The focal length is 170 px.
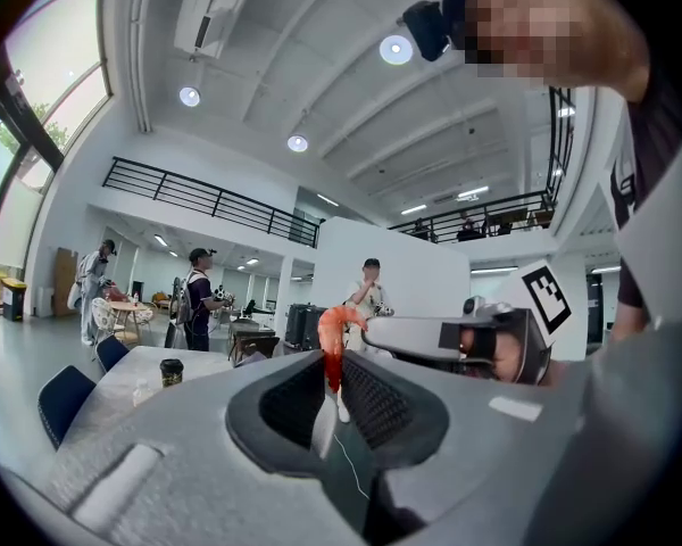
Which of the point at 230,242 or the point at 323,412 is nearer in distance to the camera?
the point at 323,412

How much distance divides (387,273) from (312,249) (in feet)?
8.89

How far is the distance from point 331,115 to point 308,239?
3878 mm

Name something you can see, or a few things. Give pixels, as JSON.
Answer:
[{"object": "shrimp", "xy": [337, 341]}]

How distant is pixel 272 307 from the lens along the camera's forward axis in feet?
30.08

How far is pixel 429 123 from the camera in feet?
12.20

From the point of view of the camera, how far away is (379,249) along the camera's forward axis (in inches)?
133.69

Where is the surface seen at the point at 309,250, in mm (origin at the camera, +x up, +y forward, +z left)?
(664, 5040, 935)

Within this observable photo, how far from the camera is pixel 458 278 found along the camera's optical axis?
7.412ft

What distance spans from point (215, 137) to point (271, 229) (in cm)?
315.9

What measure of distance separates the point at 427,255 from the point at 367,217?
16.016 feet

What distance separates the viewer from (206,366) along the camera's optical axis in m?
0.78

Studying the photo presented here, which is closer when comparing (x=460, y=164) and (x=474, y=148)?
(x=474, y=148)

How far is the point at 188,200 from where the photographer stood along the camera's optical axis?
302.1cm

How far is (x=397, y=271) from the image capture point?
9.857 ft

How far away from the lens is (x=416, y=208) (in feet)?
23.13

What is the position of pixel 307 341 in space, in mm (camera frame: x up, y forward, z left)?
(-1429, 3378, 687)

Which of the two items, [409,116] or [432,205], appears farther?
[432,205]
